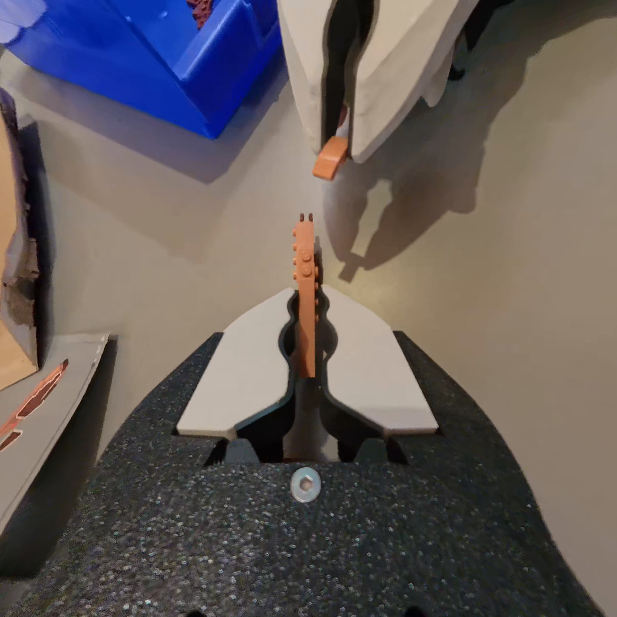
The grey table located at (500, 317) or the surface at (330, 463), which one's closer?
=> The surface at (330, 463).
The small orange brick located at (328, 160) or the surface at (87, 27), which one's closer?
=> The small orange brick located at (328, 160).
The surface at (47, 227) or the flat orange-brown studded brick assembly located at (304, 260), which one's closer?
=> The flat orange-brown studded brick assembly located at (304, 260).
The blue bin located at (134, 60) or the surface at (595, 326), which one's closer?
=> The surface at (595, 326).
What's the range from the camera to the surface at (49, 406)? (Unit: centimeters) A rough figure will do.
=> 15 cm.
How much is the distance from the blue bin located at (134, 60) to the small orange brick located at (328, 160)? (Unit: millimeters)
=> 143 mm.
